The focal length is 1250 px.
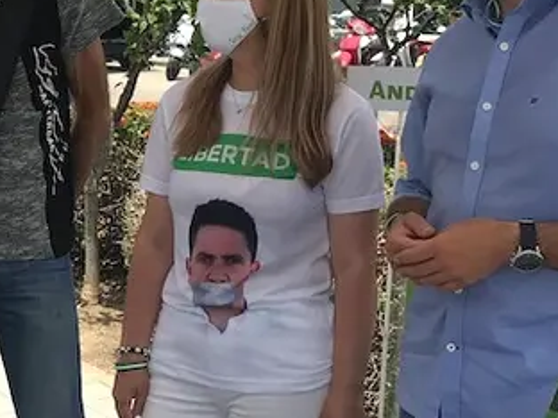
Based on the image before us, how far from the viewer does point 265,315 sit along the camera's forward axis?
2319 mm

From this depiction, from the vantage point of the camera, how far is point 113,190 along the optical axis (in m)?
6.45

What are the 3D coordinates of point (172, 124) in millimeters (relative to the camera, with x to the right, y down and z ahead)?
(-210, -168, 2463)

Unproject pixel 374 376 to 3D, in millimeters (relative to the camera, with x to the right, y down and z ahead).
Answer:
(321, 576, 4399)

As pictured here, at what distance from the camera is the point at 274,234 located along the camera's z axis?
234 centimetres

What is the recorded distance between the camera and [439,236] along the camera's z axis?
1.97 m

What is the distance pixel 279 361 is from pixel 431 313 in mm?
308

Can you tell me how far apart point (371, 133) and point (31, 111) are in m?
0.74

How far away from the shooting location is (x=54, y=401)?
272cm

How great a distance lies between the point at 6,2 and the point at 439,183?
3.34 feet

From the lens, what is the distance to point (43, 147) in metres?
2.67

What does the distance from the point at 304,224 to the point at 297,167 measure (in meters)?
0.11

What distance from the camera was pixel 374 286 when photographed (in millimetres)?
2433

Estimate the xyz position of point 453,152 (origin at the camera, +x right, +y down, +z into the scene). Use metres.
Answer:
(0.29, -0.09, 2.16)

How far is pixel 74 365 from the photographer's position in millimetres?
2760

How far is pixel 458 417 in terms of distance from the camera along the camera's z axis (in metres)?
2.11

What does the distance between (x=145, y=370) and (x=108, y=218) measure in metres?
4.13

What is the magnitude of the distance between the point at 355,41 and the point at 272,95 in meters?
9.38
